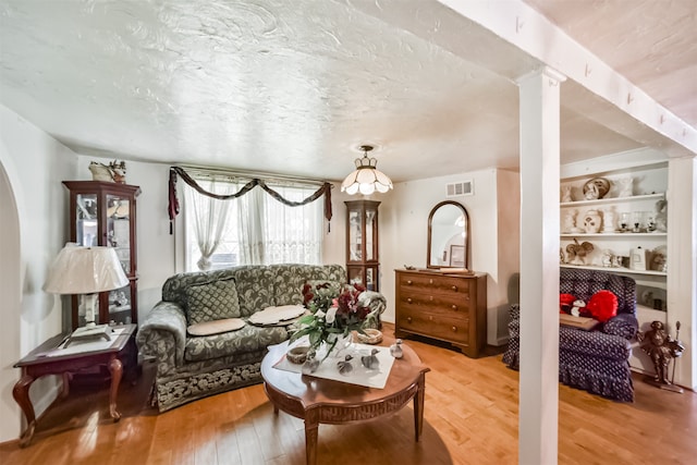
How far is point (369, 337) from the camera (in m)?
2.258
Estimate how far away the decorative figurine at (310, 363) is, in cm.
177.4
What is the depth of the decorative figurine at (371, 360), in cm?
182.2
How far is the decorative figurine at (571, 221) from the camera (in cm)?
336.3
